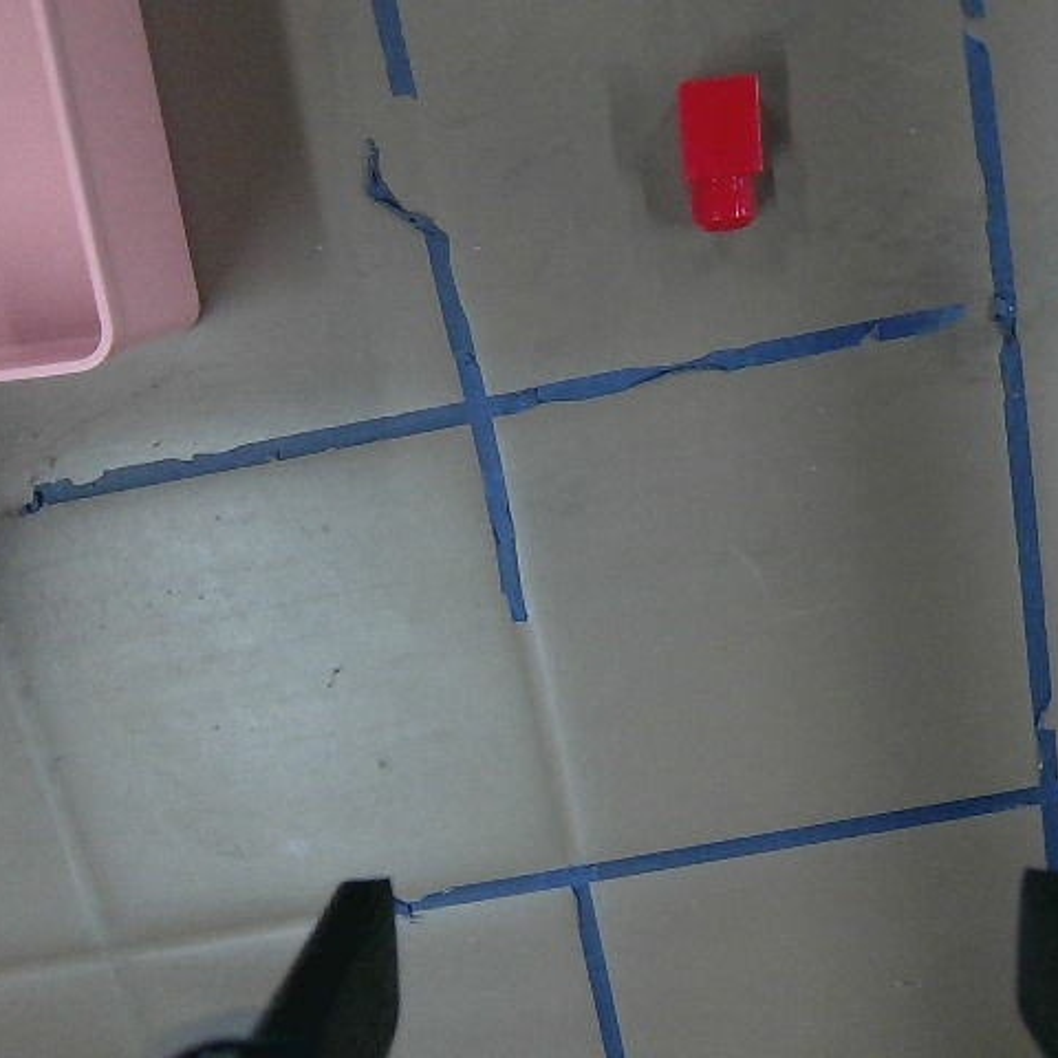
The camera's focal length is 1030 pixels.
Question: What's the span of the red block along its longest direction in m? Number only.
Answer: 0.058

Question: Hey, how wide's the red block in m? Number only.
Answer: 0.031

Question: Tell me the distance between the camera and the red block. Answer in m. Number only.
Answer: 0.406

